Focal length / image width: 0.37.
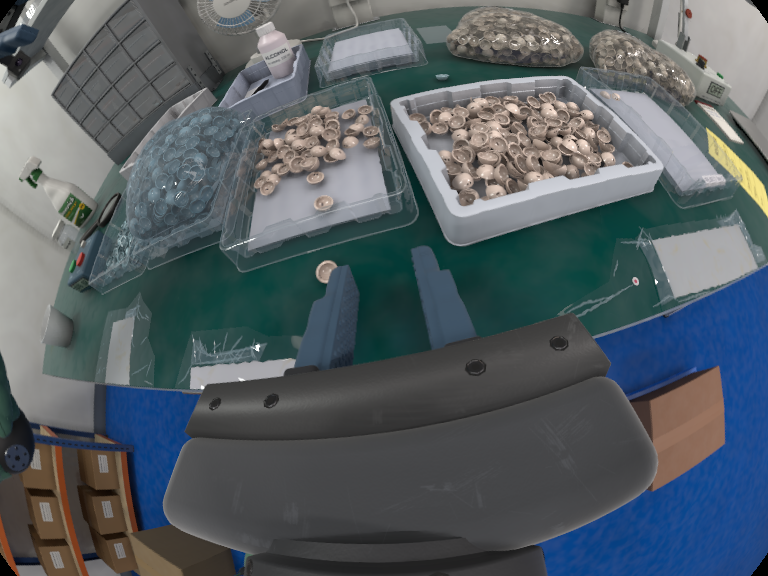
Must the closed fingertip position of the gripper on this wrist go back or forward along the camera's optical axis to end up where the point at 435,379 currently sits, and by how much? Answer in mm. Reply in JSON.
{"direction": "back", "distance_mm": 94}

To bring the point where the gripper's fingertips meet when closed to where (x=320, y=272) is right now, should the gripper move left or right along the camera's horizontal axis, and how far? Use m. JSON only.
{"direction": "left", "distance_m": 0.044}

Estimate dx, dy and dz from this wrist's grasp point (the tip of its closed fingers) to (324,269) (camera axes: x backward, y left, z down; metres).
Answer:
(-0.041, 0.042, -0.004)

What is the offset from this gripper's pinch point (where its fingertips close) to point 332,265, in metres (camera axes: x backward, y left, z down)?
(-0.039, 0.036, -0.007)

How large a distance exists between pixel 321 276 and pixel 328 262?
1.1cm

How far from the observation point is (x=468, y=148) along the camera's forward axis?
0.194m

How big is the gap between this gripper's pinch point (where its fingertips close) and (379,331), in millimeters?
40

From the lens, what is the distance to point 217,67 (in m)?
0.493

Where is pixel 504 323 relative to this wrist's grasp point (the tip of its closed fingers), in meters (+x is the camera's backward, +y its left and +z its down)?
(-0.003, -0.072, 0.030)

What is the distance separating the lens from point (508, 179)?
0.179 meters

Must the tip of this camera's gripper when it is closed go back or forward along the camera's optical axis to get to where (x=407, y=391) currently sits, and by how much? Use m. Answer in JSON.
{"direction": "back", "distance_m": 0.095}

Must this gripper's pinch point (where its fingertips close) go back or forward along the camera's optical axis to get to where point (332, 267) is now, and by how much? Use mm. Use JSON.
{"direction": "forward", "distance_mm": 40}

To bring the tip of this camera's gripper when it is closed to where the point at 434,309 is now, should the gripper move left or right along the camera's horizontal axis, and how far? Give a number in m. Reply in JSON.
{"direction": "right", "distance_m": 0.018}

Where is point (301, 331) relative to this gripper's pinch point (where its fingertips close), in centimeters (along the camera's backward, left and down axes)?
(-2.9, 5.5, 3.8)

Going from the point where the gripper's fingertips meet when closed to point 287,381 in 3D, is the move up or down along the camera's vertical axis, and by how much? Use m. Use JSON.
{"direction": "down", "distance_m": 0.033}

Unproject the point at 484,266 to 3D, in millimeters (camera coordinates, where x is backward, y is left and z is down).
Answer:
(-172, -64, -14)

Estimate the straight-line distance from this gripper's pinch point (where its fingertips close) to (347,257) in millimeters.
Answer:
52

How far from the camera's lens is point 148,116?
444mm
